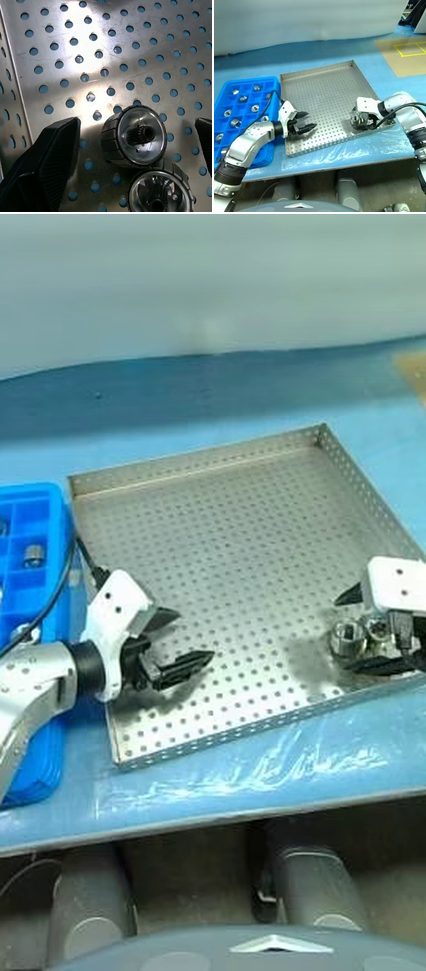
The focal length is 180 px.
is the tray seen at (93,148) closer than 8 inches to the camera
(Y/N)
Y.

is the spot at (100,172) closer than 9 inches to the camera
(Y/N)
Y.

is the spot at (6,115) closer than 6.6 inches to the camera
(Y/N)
Y.

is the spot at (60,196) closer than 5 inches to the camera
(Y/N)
Y.

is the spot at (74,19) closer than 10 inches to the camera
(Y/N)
Y.

